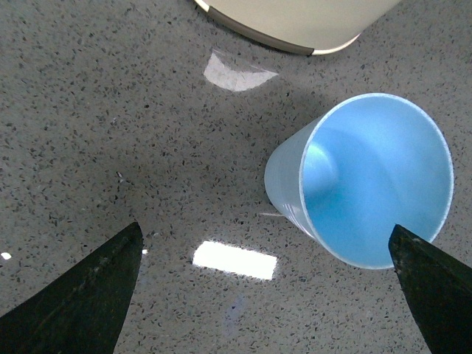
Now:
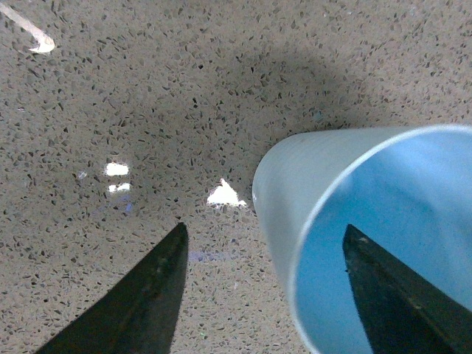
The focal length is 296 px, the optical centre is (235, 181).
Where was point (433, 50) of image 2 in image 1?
out of view
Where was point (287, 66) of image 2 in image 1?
out of view
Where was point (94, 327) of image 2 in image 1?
on the gripper
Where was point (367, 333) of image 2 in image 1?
on the gripper
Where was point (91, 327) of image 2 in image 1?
on the gripper
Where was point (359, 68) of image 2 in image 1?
out of view
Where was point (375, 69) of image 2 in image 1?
out of view
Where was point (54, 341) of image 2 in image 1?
on the gripper
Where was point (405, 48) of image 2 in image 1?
out of view
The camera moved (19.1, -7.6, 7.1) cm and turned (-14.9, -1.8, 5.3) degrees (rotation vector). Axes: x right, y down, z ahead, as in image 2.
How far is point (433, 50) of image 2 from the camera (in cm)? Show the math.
Same point in image 1: out of view, so can't triangulate
Estimated depth ≈ 16.0 cm
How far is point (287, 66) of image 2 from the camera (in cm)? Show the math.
Same point in image 1: out of view, so can't triangulate
Estimated depth ≈ 14.7 cm
